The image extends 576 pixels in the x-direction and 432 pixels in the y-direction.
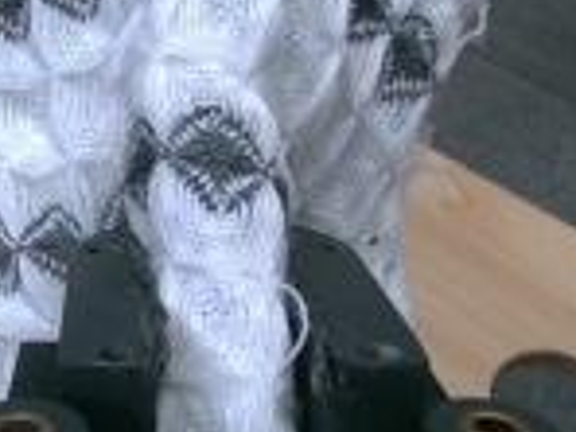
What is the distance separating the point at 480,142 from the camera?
1317 millimetres

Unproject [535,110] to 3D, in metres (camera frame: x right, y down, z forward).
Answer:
(0.358, -0.155, 1.350)

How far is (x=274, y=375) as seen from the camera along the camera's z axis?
80 millimetres

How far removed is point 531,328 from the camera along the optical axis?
15.87 inches

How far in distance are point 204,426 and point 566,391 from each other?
335 mm

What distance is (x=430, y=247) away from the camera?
43.0 cm

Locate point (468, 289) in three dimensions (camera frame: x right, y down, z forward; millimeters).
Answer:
(82, 35, 416)

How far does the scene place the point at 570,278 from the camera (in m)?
0.419

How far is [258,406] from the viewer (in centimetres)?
7.9

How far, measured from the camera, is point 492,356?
394mm

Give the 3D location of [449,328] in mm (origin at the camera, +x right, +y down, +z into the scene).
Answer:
(71, 52, 403)

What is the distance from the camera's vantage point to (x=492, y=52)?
56.16 inches

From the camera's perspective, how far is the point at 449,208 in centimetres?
44.4
